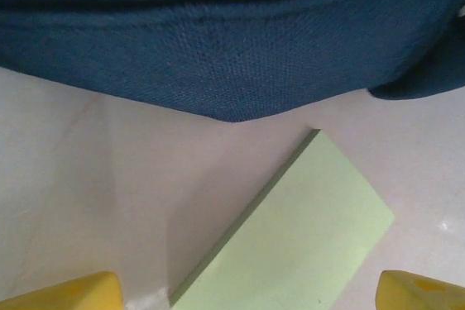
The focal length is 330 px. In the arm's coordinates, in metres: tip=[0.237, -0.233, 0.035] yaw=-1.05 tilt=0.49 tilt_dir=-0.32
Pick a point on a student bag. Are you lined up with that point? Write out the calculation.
Student bag: pixel (243, 44)
Spot straight below the gripper: (229, 264)
Error right in the picture ≈ -0.011 m (as if seen from straight overhead; perspective puts the point's pixel right of the landing spot)
Error up in the picture ≈ 0.061 m
Picture right, in the arm's axes = (cos(yaw), sin(yaw)) = (cos(-1.05), sin(-1.05)) = (0.498, -0.867)
Picture up, in the arm's axes = (-sin(yaw), cos(yaw)) = (0.867, 0.498)
Move = error right * picture right + error up * picture up = -0.011 * (0.498, -0.867) + 0.061 * (0.867, 0.498) = (0.047, 0.040) m
Goal = tip + move = (0.237, -0.233) + (0.047, 0.040) = (0.284, -0.193) m
Distance to move = sqrt(0.047^2 + 0.040^2) = 0.062 m
Lined up (within 0.02 m)? 0.062 >= 0.02, so no
